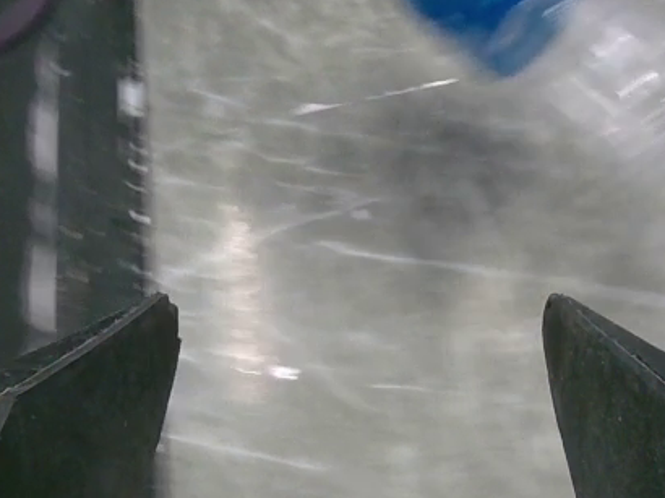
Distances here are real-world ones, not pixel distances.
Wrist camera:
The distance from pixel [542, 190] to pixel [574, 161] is 3.0 centimeters.
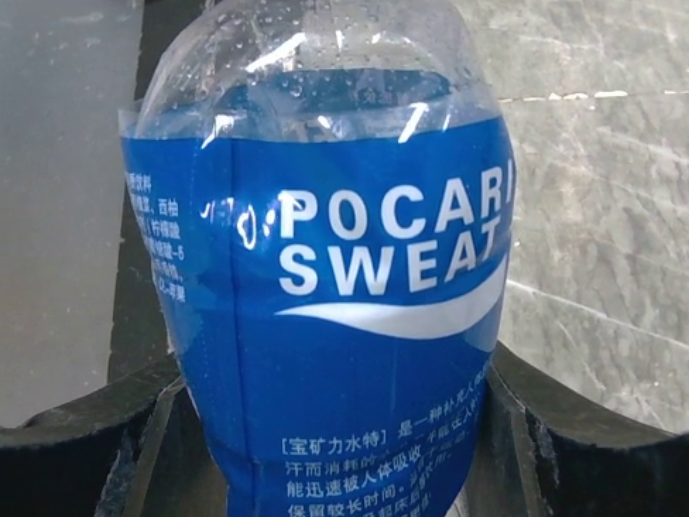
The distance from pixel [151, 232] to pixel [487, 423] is 6.0 centimeters.
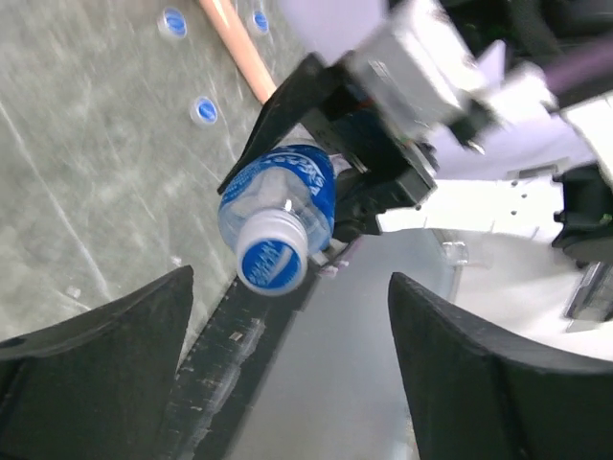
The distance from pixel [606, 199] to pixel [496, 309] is 78.8 centimeters.
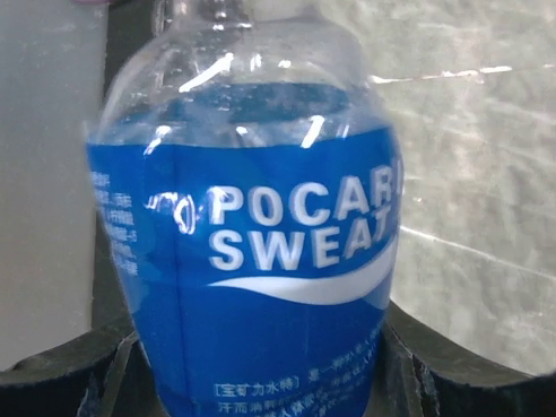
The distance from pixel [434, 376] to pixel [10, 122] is 46.7 centimeters.
